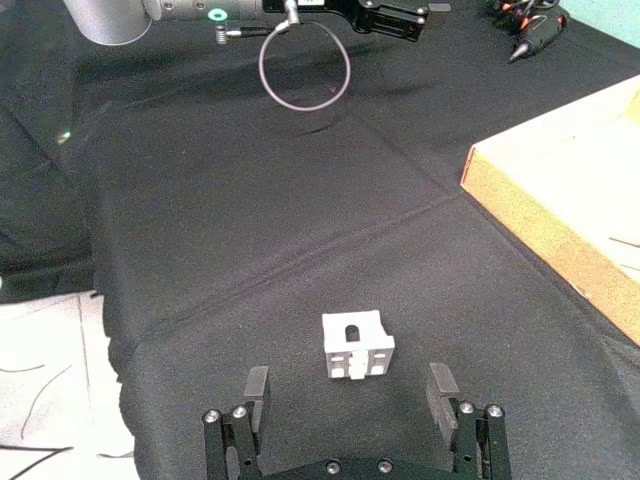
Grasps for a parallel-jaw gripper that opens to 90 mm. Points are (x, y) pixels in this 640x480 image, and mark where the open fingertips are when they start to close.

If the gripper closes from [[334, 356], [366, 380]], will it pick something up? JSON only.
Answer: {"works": false, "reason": "too_narrow"}

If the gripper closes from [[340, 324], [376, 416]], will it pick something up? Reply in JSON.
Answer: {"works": true}

